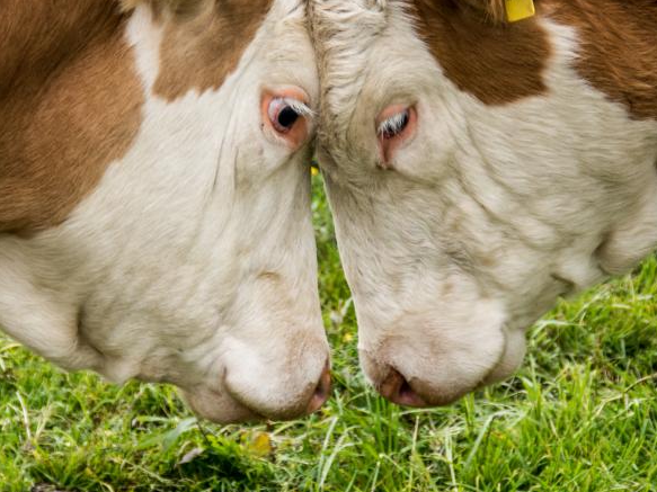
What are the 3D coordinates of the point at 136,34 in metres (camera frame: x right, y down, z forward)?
(-0.41, -0.45, 7.43)

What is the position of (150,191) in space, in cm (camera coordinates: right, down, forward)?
(-39, -12, 763)

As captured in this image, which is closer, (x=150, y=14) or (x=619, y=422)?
(x=150, y=14)

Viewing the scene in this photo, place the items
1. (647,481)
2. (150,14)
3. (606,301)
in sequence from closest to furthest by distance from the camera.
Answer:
(150,14)
(647,481)
(606,301)

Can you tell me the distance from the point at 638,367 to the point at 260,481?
1.36 metres

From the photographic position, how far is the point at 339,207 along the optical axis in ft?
28.1

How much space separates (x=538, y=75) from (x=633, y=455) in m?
2.01

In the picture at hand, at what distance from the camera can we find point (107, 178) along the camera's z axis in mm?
7531

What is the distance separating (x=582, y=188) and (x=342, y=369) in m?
2.40

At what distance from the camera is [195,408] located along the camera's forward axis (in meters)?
8.54

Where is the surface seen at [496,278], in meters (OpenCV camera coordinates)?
(0.41, 0.08, 8.56)

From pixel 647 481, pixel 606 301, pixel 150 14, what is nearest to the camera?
pixel 150 14

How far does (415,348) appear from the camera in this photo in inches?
343

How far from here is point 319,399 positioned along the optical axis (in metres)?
8.50

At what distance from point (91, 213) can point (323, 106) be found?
67 cm

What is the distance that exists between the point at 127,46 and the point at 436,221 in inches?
48.7

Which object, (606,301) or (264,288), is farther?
(606,301)

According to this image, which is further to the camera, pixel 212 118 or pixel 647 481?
pixel 647 481

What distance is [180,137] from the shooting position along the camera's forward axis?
24.9 feet

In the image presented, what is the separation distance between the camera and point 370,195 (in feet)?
27.4

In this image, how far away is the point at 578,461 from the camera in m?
9.68

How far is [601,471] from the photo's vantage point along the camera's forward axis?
9.57 m

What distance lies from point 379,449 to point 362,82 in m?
2.33
